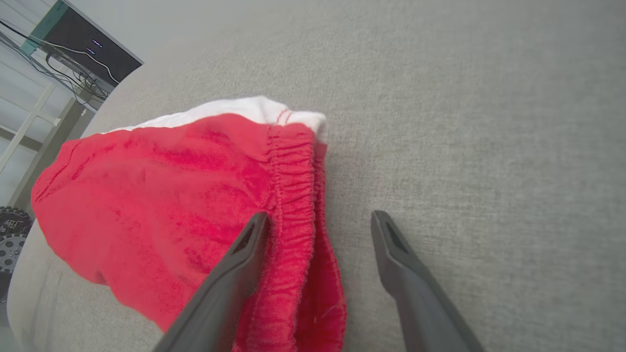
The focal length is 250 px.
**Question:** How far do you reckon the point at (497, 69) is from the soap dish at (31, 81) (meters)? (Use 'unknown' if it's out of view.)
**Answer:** unknown

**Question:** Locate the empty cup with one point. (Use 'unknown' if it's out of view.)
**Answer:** unknown

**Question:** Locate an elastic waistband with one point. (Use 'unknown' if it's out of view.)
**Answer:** (294, 186)

